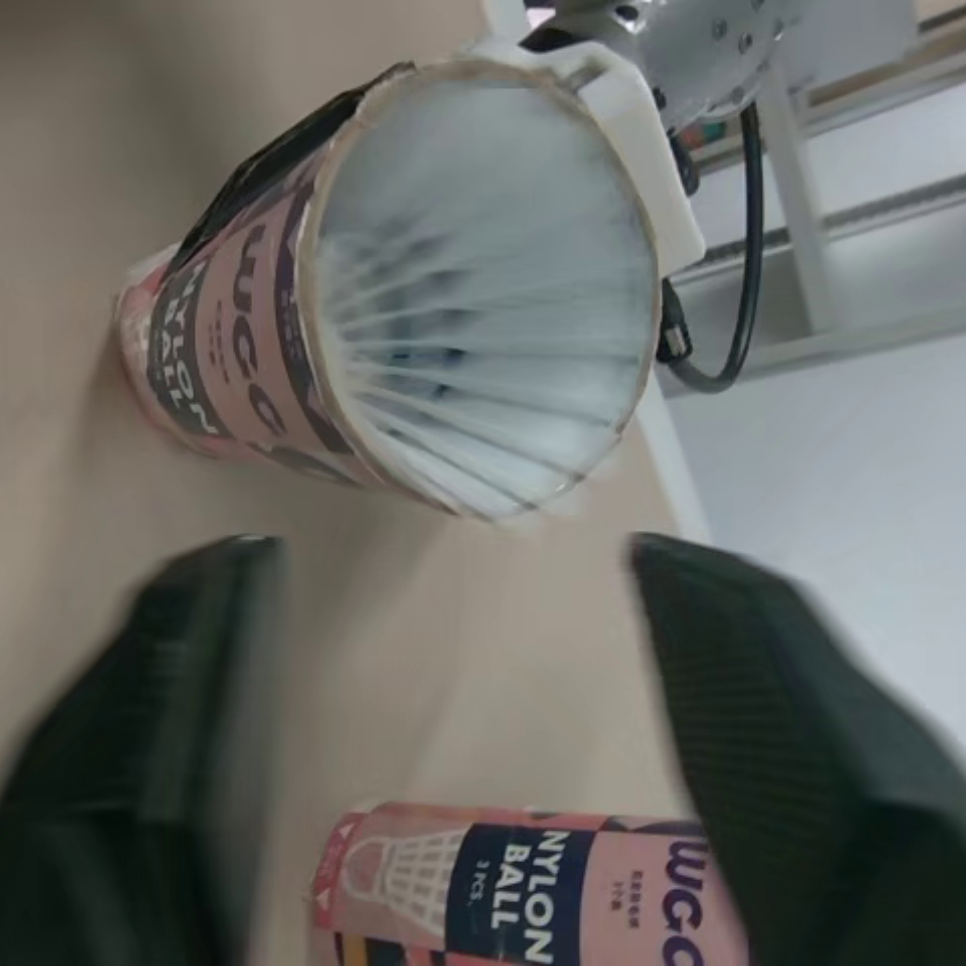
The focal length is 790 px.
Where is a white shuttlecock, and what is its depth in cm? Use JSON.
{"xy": [510, 266], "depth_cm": 16.2}
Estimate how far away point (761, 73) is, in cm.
25.5
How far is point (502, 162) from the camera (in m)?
0.147
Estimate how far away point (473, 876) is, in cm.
23.1
